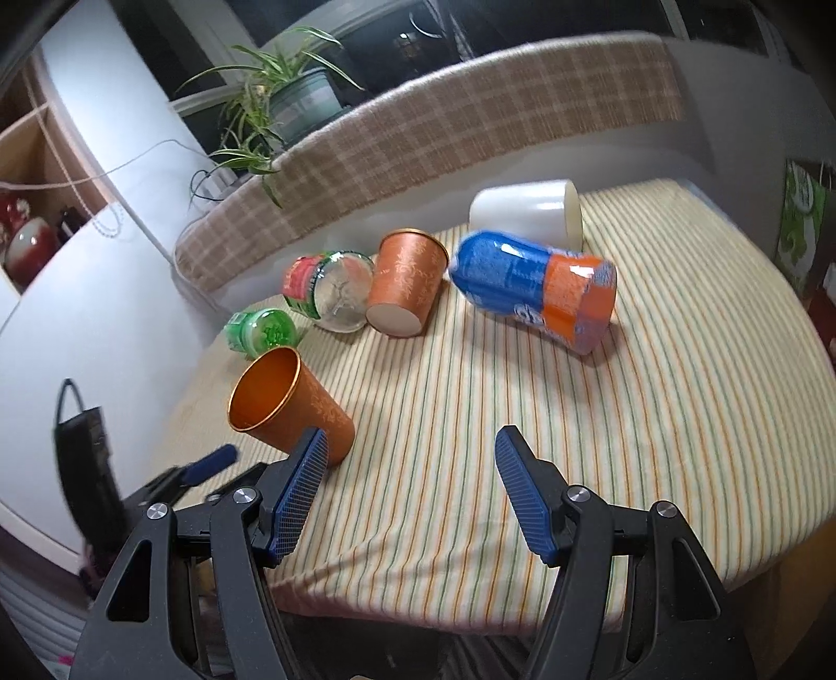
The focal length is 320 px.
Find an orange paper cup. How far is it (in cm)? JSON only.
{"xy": [413, 260], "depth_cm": 27.2}
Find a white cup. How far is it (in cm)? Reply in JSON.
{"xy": [538, 211], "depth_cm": 22.7}
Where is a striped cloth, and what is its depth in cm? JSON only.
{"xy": [674, 400], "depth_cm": 14.6}
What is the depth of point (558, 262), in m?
0.178
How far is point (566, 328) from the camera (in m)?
0.173
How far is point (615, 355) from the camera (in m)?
0.186
